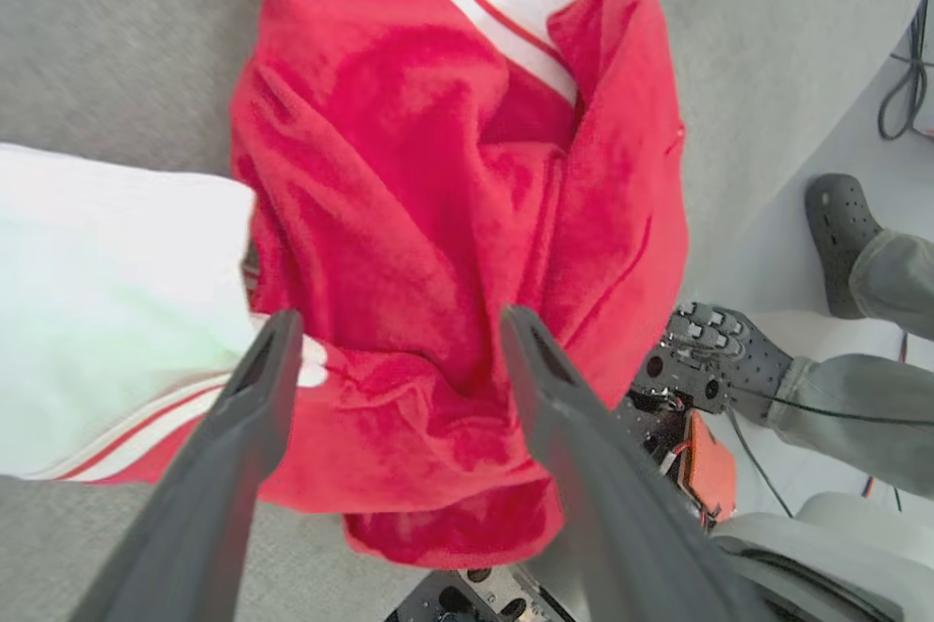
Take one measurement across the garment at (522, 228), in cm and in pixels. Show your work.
Actual size ≈ 15.1 cm
Opposite edges: (253, 232), (684, 226)
Size in the image = √((684 − 253)² + (232 − 226)²) = 431 px
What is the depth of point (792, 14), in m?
0.286
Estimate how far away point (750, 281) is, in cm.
82.3
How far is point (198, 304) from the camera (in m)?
0.151
